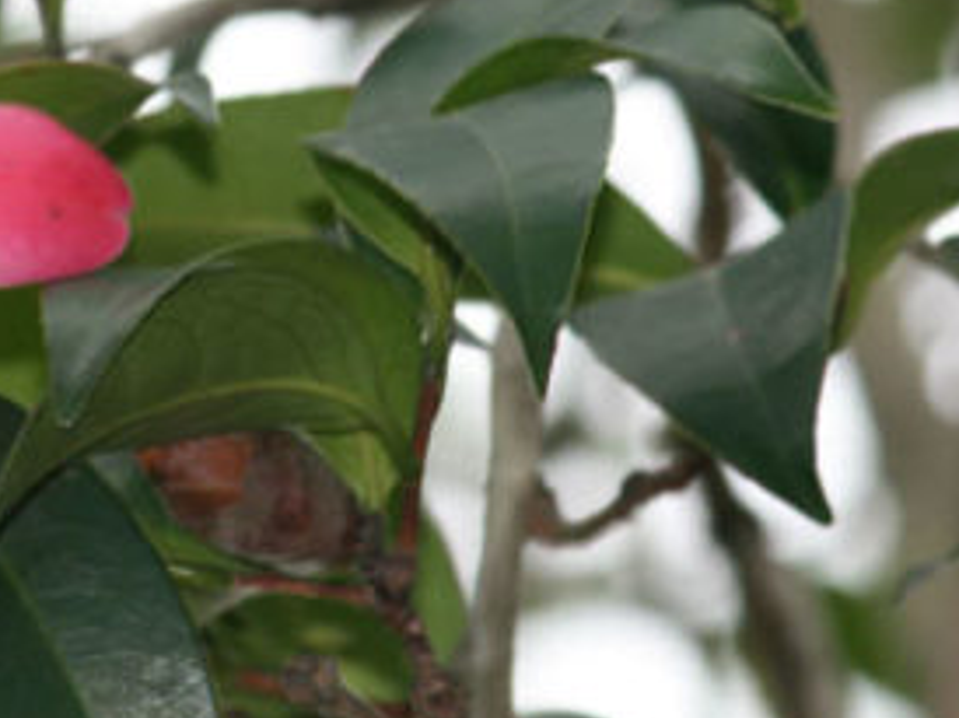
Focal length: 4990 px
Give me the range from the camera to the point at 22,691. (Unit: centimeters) Measured from the camera, the point at 22,691 is 45.6 centimeters away.
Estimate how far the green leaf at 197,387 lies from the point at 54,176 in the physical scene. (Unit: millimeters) Going straight from the point at 54,176 to the green leaf at 197,387 covers 27 millimeters.
